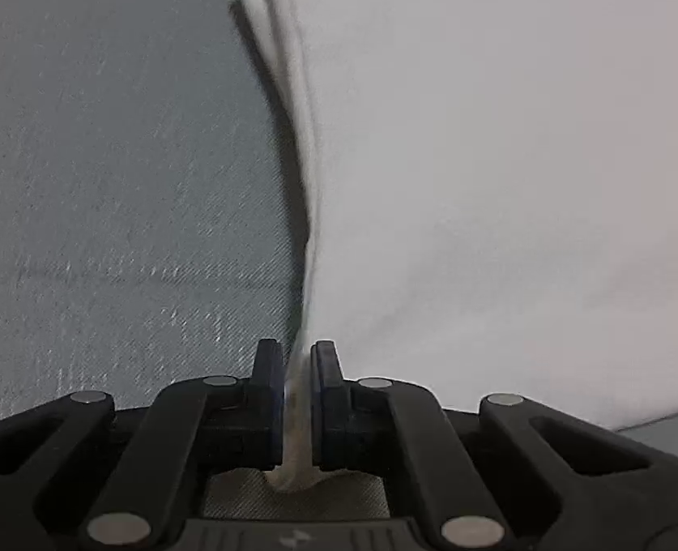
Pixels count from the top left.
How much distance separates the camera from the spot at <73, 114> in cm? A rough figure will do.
22 centimetres.
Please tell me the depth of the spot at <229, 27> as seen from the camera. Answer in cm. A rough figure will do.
25 centimetres.
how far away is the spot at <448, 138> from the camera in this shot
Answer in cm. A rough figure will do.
23 centimetres.
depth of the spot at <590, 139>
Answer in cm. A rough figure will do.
25 centimetres.
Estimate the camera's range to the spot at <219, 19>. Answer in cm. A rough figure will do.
25 centimetres.
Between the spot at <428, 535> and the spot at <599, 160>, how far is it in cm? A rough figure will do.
22 centimetres.
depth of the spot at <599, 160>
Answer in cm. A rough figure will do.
25 centimetres.
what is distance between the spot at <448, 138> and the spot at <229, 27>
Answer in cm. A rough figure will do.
11 centimetres.
